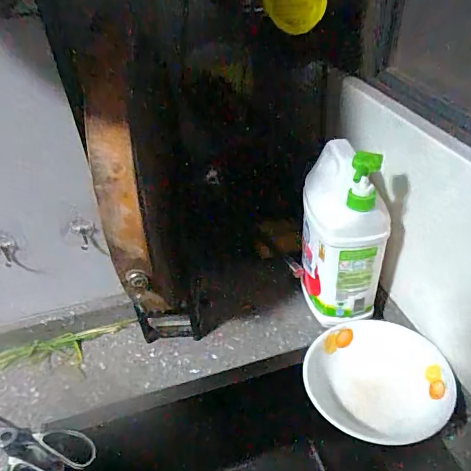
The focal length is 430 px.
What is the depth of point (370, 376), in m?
0.507
